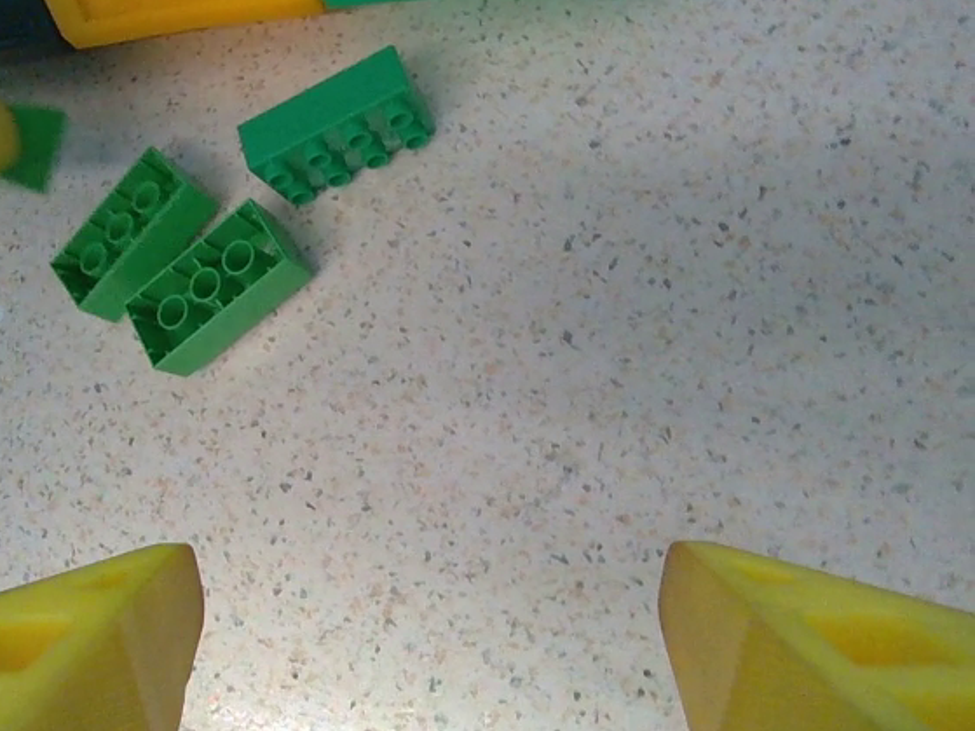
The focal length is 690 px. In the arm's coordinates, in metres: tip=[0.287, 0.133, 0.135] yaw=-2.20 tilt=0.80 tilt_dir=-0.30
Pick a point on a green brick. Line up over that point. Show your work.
Green brick: at (245, 267)
Spot straight below the gripper: (559, 550)
Gap right in the picture ≈ -0.101 m
Gap up in the picture ≈ 0.096 m
Picture right, in the arm's axes = (cos(yaw), sin(yaw)) = (cos(-2.20), sin(-2.20)) = (-0.589, -0.808)
Picture up, in the arm's axes = (-sin(yaw), cos(yaw)) = (0.808, -0.589)
Move = gap right * picture right + gap up * picture up = -0.101 * (-0.589, -0.808) + 0.096 * (0.808, -0.589) = (0.137, 0.025) m
Target = tip + move = (0.287, 0.133) + (0.137, 0.025) = (0.424, 0.158) m
Distance to move = sqrt(0.137^2 + 0.025^2) = 0.139 m
Already lined up (within 0.02 m)? 0.139 >= 0.02, so no
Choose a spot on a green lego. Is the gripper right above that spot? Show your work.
Green lego: at (306, 145)
Spot straight below the gripper: (559, 550)
Gap right in the picture ≈ -0.073 m
Gap up in the picture ≈ 0.135 m
Picture right, in the arm's axes = (cos(yaw), sin(yaw)) = (cos(-2.20), sin(-2.20)) = (-0.589, -0.808)
Picture up, in the arm's axes = (-sin(yaw), cos(yaw)) = (0.808, -0.589)
Move = gap right * picture right + gap up * picture up = -0.073 * (-0.589, -0.808) + 0.135 * (0.808, -0.589) = (0.152, -0.021) m
Target = tip + move = (0.287, 0.133) + (0.152, -0.021) = (0.439, 0.112) m
Distance to move = sqrt(0.152^2 + (-0.021)^2) = 0.153 m
Lined up (within 0.02 m)? 0.153 >= 0.02, so no
